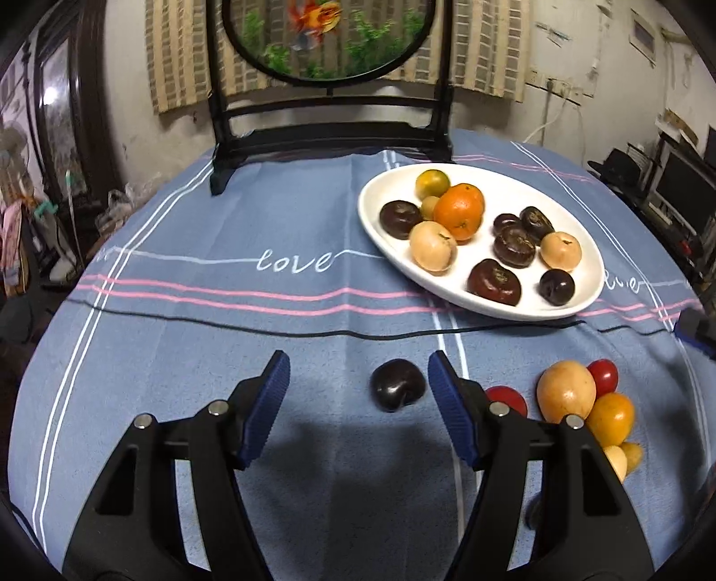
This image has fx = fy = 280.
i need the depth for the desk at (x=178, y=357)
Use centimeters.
15.2 cm

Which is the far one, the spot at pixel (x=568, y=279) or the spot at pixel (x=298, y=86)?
The spot at pixel (x=298, y=86)

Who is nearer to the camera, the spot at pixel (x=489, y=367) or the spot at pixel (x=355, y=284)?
The spot at pixel (x=489, y=367)

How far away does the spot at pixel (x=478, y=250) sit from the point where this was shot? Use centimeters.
23.9 cm

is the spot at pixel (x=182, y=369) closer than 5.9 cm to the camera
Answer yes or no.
No

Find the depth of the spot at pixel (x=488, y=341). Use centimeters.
17.4 cm

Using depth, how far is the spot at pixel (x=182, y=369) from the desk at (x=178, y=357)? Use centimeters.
1.0 cm

